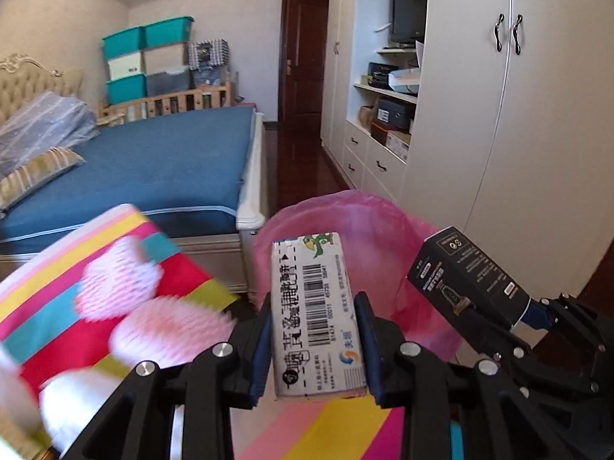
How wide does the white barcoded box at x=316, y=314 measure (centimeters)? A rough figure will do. 3 cm.
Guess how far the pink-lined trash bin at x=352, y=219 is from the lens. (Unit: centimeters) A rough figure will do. 37 cm.
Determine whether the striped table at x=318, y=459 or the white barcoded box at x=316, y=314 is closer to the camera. The white barcoded box.
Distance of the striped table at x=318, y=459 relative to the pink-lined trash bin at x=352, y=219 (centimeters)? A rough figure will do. 30 cm.
